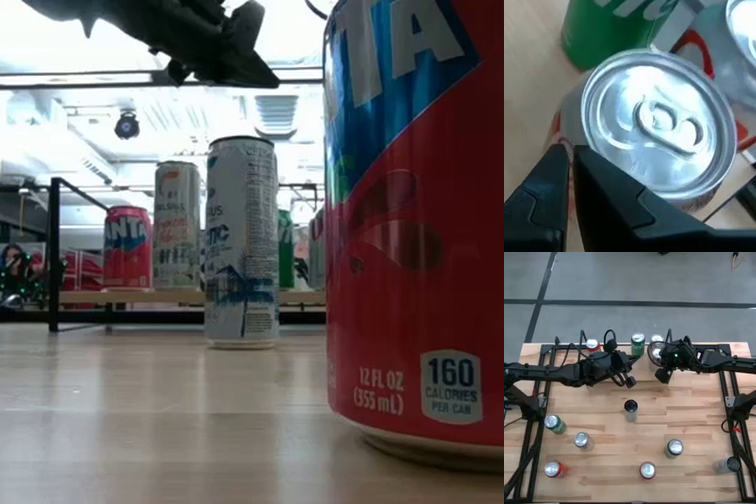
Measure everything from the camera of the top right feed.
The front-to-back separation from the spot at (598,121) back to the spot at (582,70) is 5.4 inches.
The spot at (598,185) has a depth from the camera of 3.1 inches.
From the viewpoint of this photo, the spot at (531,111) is 9.2 inches away.
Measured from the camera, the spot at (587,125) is 4.7 inches away.
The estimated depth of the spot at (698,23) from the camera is 6.3 inches.
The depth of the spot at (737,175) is 10.7 inches.
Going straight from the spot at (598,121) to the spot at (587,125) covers 0.2 inches.
